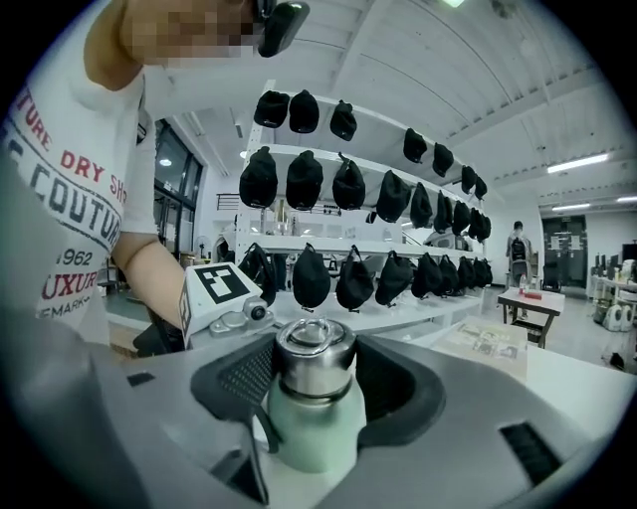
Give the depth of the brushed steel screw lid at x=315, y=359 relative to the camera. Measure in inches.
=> 3.4 in from the camera.
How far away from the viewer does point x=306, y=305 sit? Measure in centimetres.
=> 58.3 cm or so.
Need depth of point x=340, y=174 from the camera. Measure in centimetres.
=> Around 58.8 cm.
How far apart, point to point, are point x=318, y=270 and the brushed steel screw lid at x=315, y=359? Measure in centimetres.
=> I'd say 43.8 cm.
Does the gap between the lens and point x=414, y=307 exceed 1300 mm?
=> no
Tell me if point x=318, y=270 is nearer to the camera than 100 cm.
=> yes
